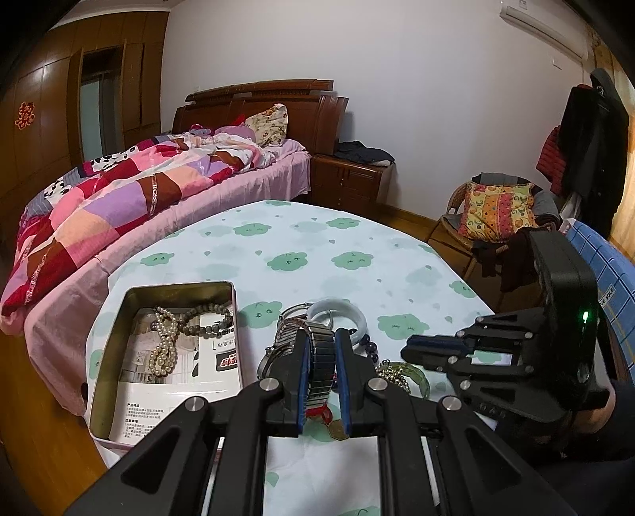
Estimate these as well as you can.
Input: Let me know the depth of point (183,394).
Output: Roughly 197 mm
Input: Depth to point (203,239), please.
Output: Roughly 415 mm
Input: From the camera, how far is point (237,82)?
Output: Roughly 1783 mm
Input: What distance is point (354,181) from the camera at?
Output: Roughly 1575 mm
Input: Seen from the camera, which is farther off, point (426,282) or point (435,228)?
Output: Point (435,228)
Input: What depth would a depth sensor at the camera report for point (202,263)?
Output: Roughly 366 mm
